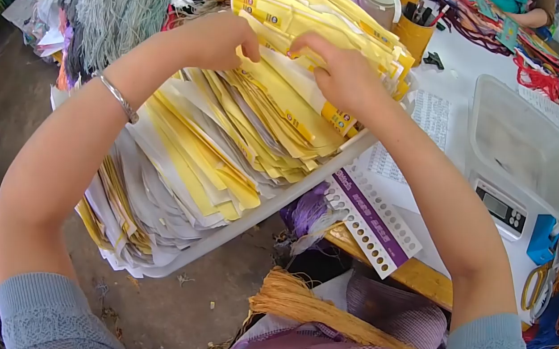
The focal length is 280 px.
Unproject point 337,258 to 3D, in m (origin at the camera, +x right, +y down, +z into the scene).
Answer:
(0.135, 0.192, 0.608)

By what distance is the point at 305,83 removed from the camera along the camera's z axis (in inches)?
15.25

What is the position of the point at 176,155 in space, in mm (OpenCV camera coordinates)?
(-129, -24, 333)

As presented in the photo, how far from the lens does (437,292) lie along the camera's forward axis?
371mm

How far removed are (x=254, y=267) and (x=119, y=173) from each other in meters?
0.800

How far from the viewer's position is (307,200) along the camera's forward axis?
1.420 feet

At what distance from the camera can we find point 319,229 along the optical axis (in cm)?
42.1

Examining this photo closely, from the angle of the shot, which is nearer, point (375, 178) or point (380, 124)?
point (380, 124)

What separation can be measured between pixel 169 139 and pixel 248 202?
0.131m

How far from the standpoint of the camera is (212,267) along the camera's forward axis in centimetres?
102.7

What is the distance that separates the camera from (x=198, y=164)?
32.5cm

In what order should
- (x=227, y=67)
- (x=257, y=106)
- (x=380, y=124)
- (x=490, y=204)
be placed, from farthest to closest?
(x=490, y=204) > (x=257, y=106) > (x=227, y=67) > (x=380, y=124)

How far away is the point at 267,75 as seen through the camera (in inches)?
15.91

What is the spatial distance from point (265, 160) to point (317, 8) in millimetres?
226

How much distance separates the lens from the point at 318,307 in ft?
1.643

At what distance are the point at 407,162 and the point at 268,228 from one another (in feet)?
2.665

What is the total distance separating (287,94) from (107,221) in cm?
30.1

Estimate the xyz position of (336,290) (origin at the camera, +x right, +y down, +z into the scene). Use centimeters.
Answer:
(12.8, 25.9, 57.1)

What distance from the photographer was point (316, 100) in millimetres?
391

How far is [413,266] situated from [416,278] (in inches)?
0.86

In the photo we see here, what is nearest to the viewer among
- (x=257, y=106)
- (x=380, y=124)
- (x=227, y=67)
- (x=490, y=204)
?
(x=380, y=124)
